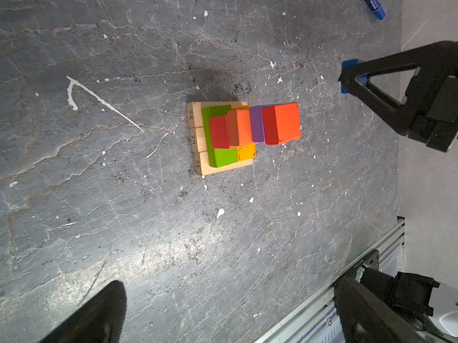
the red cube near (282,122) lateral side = right
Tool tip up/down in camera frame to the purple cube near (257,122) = up
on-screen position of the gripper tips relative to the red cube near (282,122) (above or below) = below
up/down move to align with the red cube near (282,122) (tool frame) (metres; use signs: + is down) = -0.04
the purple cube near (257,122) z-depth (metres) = 0.19
